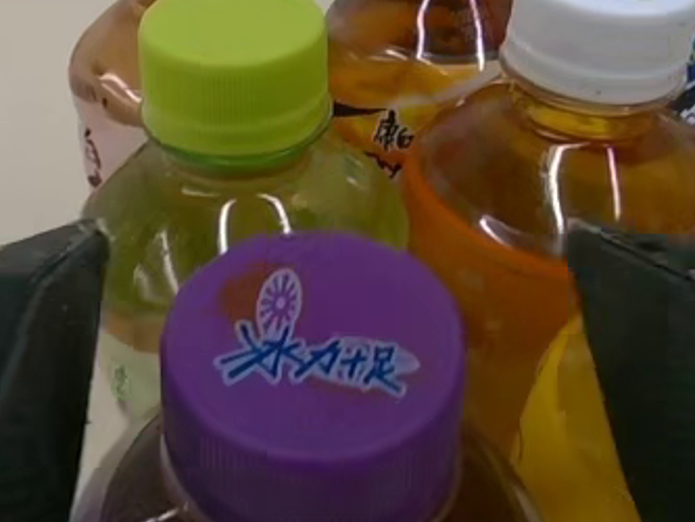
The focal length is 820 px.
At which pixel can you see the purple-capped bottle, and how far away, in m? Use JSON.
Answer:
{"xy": [314, 378], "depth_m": 0.076}

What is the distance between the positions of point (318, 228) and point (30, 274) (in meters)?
0.06

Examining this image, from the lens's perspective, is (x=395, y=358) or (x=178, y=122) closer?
(x=395, y=358)

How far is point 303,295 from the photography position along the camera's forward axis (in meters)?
0.09

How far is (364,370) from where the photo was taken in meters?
0.08

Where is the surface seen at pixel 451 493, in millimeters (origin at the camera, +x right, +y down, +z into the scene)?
(10, 22, 84)

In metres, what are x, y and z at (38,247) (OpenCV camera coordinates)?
(-0.036, -0.001, 0.092)

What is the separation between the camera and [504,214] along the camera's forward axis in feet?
0.48

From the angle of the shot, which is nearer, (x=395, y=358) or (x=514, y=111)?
(x=395, y=358)

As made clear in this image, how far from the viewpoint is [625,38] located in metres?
0.13

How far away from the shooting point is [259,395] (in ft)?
0.25

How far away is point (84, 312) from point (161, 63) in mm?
43

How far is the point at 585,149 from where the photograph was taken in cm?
14.3

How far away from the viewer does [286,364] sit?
78mm

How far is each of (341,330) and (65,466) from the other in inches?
1.25

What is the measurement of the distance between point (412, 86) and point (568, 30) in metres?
0.07

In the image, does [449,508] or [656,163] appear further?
[656,163]

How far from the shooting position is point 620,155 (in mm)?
142
